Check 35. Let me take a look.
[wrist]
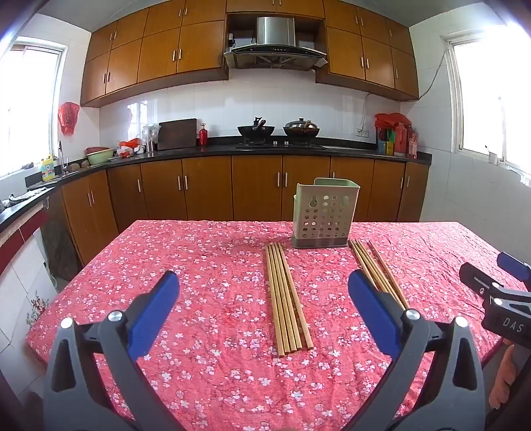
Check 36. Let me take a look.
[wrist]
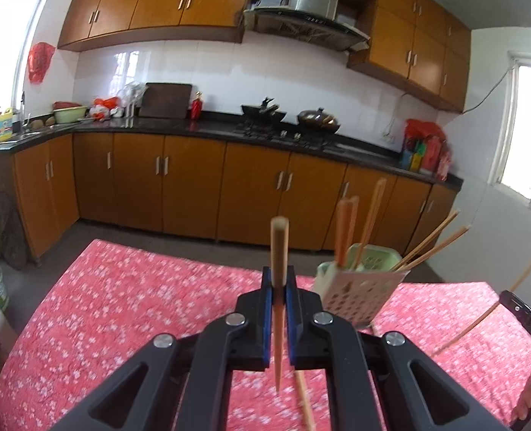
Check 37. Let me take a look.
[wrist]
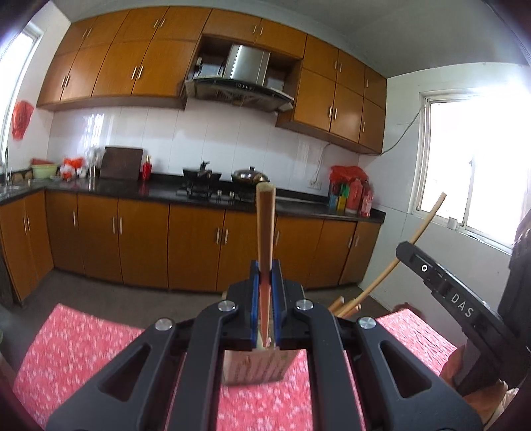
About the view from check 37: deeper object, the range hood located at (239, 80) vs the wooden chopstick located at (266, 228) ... The range hood
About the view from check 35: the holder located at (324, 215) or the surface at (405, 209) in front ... The holder located at (324, 215)
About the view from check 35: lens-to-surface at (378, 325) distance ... 0.07 meters
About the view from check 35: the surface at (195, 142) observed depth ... 1.84 meters
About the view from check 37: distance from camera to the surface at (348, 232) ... 1.75 meters
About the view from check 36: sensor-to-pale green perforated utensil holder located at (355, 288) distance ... 0.31 meters
